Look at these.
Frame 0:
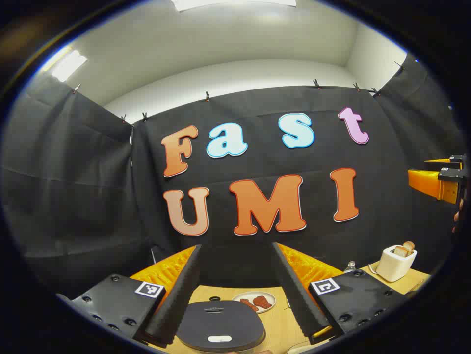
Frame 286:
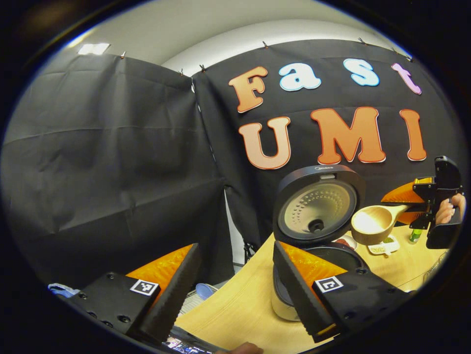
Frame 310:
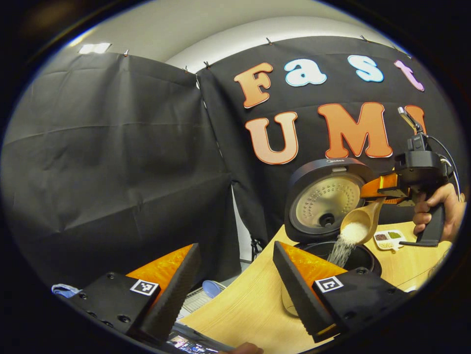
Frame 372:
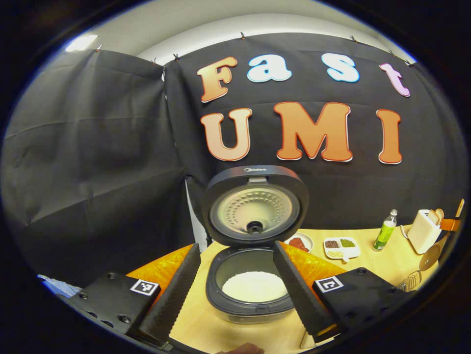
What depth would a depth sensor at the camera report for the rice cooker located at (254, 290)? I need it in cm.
31.9
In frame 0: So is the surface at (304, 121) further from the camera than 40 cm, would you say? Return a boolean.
true
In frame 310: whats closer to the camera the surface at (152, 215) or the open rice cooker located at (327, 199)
open rice cooker located at (327, 199)
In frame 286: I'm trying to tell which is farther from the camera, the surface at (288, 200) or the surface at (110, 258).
surface at (110, 258)
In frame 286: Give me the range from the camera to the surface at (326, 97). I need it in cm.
61.4
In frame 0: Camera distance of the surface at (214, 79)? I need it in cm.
169.0
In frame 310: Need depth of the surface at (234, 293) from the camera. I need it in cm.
37.2
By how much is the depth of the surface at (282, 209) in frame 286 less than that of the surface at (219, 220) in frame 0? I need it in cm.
46.9
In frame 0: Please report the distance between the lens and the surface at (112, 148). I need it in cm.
82.0
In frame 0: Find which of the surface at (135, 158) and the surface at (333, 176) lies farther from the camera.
surface at (135, 158)
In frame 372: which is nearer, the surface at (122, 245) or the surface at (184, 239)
surface at (122, 245)
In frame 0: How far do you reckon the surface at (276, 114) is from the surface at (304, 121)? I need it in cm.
17.2
